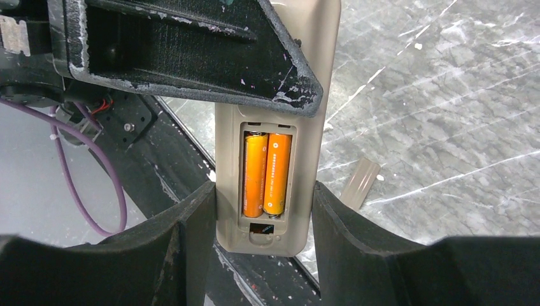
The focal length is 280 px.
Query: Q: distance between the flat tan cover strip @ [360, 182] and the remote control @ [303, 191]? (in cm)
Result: about 19.3 cm
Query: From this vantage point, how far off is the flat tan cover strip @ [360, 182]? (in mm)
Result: about 304 mm
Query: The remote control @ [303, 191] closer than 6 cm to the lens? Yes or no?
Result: no
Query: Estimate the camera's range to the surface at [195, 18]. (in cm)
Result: about 9.0 cm
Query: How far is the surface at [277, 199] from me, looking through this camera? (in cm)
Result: about 12.8 cm
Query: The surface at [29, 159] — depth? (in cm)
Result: about 42.5 cm
